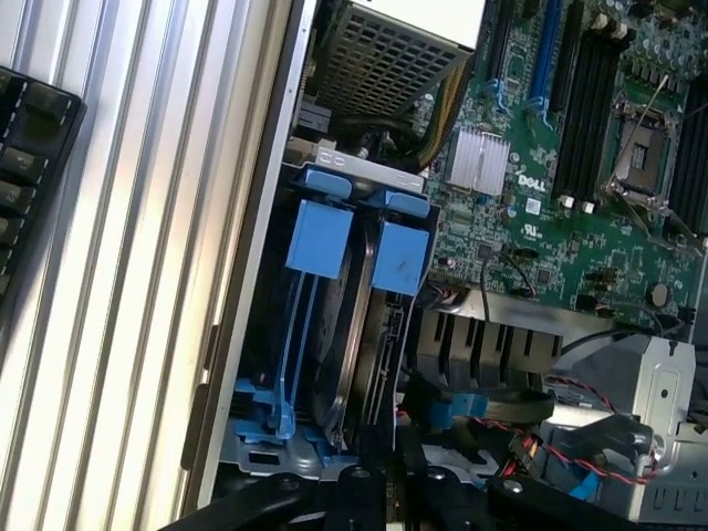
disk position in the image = (319, 237)
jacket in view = no
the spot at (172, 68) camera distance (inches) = 11.4
